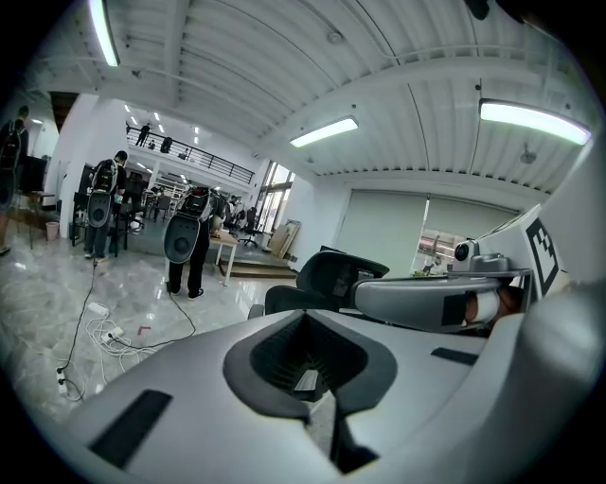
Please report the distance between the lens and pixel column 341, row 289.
44.6cm
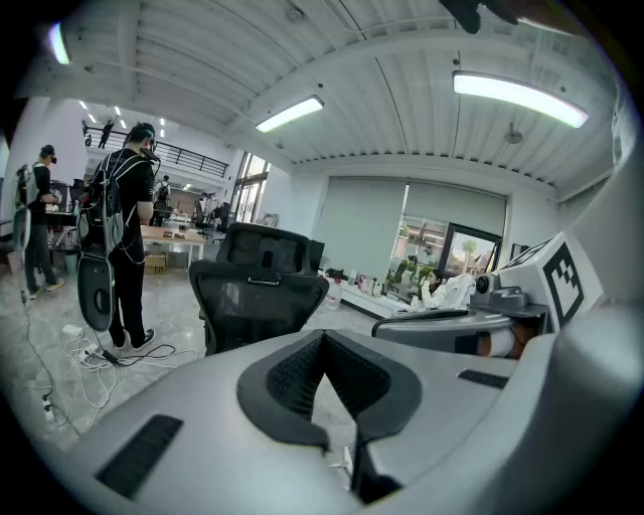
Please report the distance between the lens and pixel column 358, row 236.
295.3cm
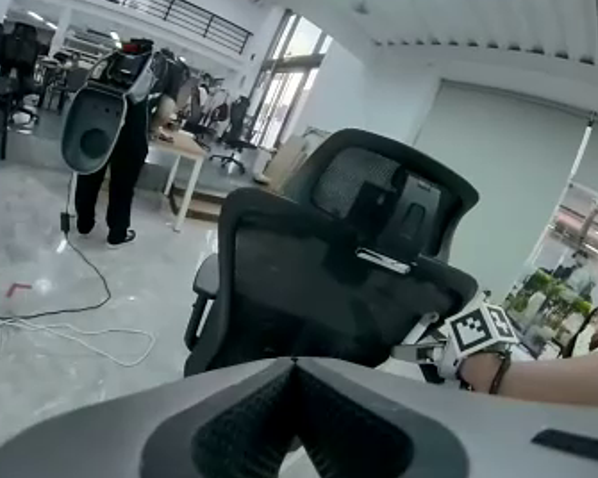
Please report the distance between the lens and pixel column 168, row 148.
191.4cm
